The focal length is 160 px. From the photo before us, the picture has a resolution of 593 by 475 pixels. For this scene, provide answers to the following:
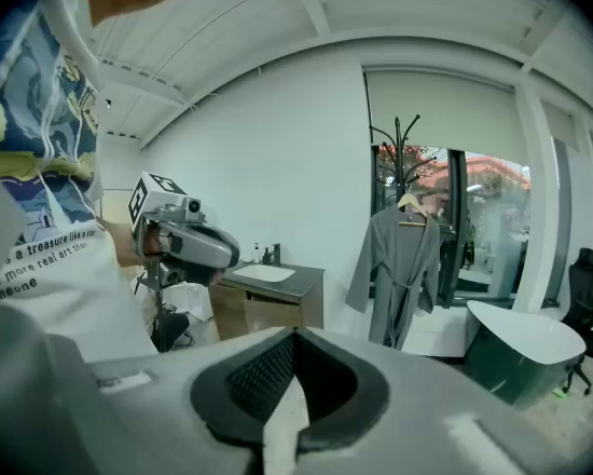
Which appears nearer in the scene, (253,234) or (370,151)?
(370,151)

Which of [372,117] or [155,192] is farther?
[372,117]

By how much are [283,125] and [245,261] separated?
1.193 m

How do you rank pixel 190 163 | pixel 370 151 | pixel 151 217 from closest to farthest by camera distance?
pixel 151 217
pixel 370 151
pixel 190 163

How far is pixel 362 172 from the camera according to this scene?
41.09 inches

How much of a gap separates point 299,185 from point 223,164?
85.3cm

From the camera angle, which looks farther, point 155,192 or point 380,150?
point 380,150

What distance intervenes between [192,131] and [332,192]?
6.378 ft

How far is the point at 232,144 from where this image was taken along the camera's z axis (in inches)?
56.06

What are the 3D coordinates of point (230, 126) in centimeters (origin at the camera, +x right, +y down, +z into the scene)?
(-67.2, -113.2, 142.8)

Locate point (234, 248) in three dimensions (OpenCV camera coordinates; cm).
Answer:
(-6.9, 1.2, 17.5)

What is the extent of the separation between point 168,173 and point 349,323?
2814 millimetres

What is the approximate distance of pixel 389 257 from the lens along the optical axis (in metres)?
0.743

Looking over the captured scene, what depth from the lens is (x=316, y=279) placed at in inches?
39.53

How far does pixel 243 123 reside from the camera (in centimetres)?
136.9

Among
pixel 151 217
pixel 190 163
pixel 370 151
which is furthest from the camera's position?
pixel 190 163

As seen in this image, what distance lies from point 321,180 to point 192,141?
1723mm

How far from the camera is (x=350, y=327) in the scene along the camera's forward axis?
1.145 metres

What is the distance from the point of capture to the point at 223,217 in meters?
1.509

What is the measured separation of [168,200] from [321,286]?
108.7 cm

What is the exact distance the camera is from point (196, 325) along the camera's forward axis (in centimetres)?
142.7

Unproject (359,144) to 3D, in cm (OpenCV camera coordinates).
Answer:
(44.4, -66.4, 103.1)

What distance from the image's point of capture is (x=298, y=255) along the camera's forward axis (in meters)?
1.257
